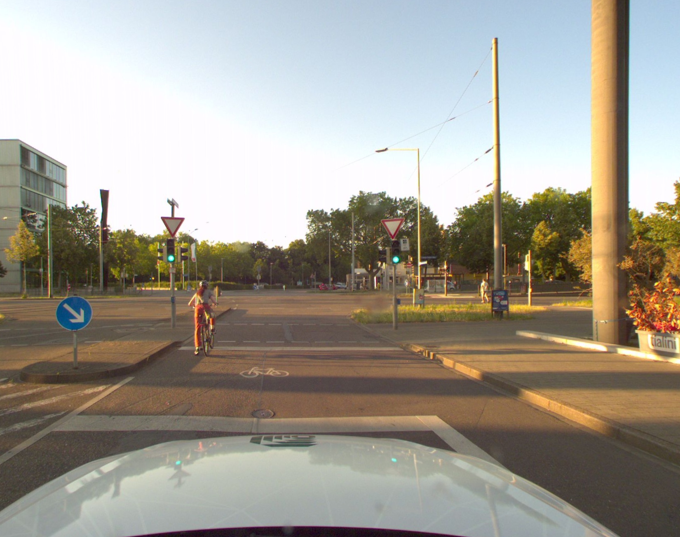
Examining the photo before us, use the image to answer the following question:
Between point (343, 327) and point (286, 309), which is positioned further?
point (286, 309)

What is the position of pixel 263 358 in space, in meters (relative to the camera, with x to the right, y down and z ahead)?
(-1.70, 1.93, 8.47)

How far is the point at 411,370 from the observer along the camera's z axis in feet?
25.0

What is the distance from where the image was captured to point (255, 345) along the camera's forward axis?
1031 cm

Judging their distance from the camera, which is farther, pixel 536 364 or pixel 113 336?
pixel 113 336

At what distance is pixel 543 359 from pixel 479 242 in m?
58.4

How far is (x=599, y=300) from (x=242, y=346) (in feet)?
28.2

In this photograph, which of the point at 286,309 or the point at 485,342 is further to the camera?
the point at 286,309

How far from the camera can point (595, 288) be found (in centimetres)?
1055

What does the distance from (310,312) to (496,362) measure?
48.6 ft

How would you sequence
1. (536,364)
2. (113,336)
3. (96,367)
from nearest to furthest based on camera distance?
(96,367), (536,364), (113,336)

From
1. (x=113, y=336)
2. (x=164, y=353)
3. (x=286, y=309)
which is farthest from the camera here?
(x=286, y=309)

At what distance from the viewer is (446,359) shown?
27.4 feet

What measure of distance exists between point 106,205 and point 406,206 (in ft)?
172

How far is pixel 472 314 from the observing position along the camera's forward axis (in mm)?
19543

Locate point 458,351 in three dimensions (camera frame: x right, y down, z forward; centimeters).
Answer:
(246, 179, 913)

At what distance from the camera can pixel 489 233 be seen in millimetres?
62748

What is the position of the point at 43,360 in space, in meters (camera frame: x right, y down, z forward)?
(-5.66, 1.74, 6.76)

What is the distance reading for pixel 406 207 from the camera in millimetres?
69574

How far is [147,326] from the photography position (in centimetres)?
1428

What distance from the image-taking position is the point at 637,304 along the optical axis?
8.96m

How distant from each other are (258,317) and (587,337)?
12.2m

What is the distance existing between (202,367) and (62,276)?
73856 millimetres
